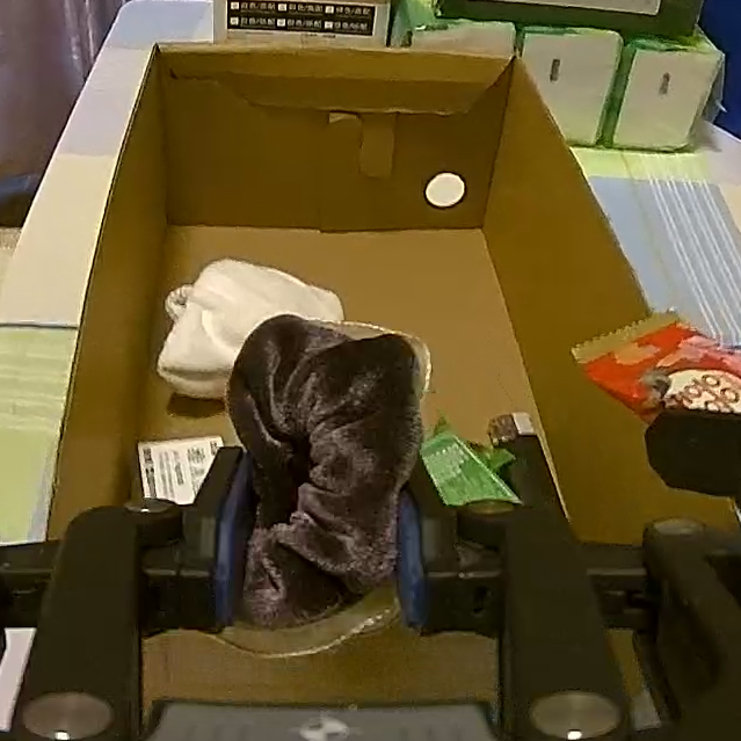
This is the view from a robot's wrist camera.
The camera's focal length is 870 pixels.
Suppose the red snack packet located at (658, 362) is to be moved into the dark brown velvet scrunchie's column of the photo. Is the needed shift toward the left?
yes
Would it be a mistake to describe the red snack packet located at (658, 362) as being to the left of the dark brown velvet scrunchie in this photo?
yes
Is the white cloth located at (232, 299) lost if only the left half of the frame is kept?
no
